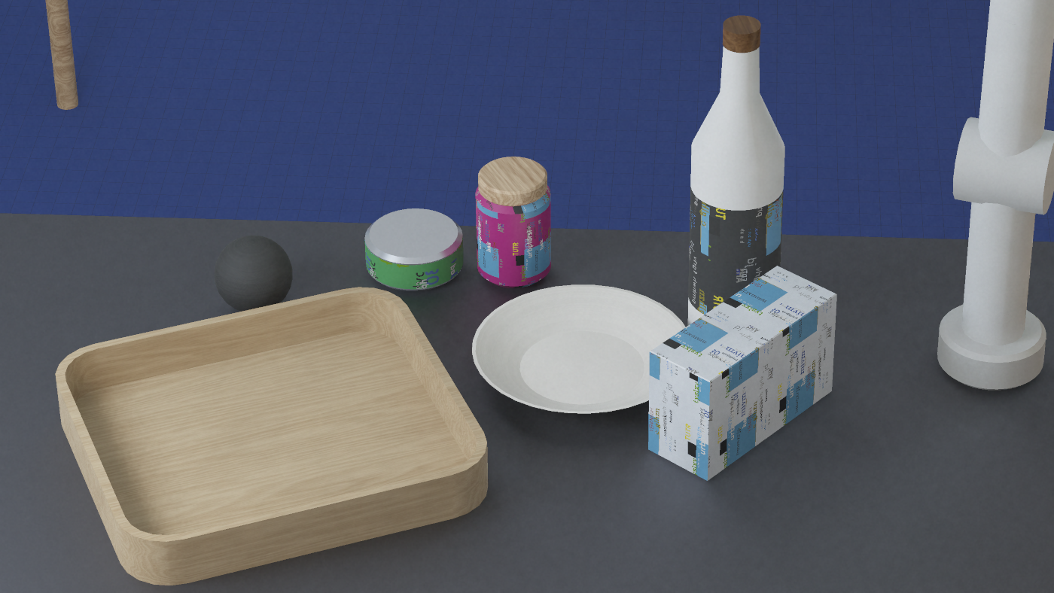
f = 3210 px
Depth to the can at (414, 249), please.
276 cm.
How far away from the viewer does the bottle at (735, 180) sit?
258 cm.
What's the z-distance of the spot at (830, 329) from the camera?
260 cm.
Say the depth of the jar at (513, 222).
273 cm.
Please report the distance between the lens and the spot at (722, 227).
261 cm.
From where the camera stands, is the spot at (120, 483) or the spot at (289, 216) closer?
The spot at (120, 483).
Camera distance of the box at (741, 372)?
252 cm.
